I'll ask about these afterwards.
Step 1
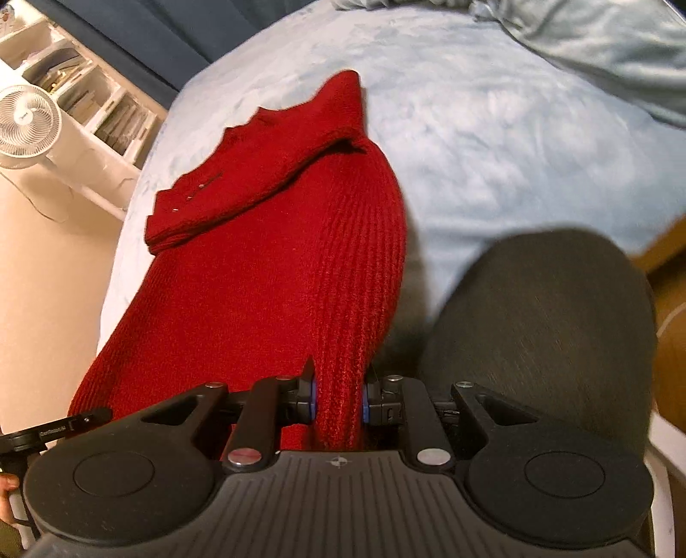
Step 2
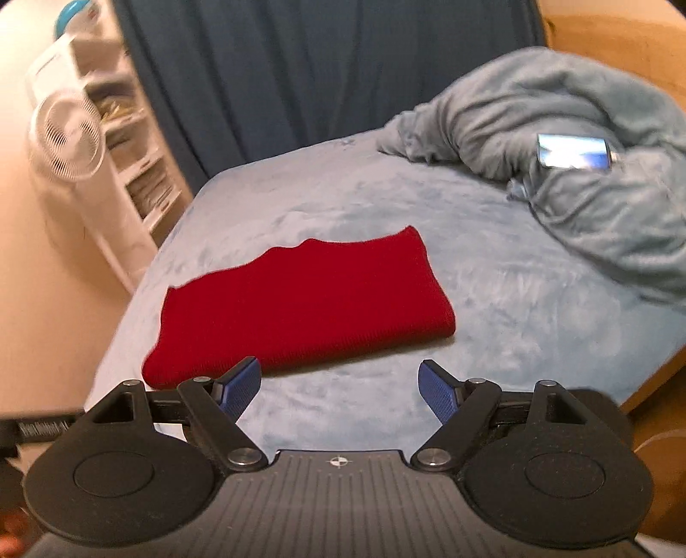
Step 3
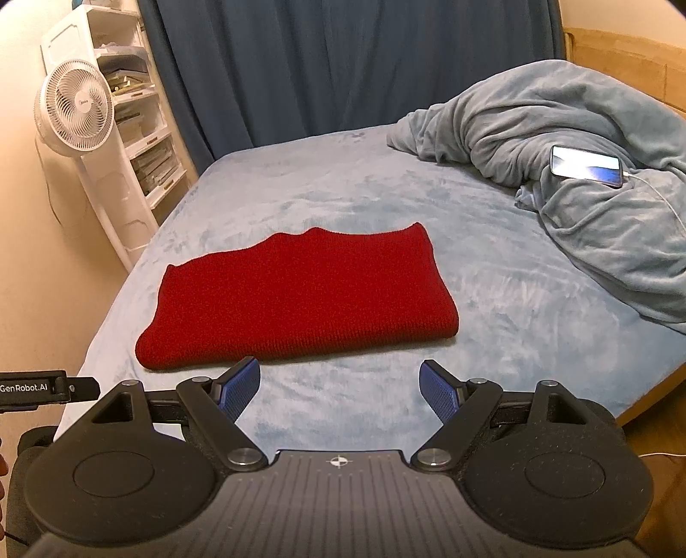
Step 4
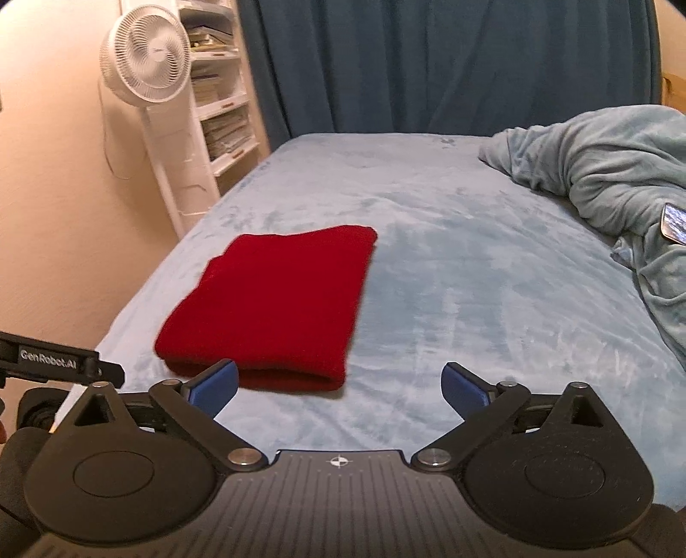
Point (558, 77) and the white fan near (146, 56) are 1585 mm apart.
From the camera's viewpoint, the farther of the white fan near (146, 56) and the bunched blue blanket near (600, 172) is the white fan.
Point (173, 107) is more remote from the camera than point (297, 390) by 524 mm.
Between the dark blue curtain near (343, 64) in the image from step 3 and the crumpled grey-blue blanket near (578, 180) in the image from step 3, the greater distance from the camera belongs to the dark blue curtain.
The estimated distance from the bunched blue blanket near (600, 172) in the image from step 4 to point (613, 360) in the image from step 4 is 453 mm.
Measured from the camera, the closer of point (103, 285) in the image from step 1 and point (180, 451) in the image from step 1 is point (180, 451) in the image from step 1.
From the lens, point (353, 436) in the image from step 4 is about 328 mm away.
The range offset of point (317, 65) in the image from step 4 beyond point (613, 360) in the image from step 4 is 836 mm.
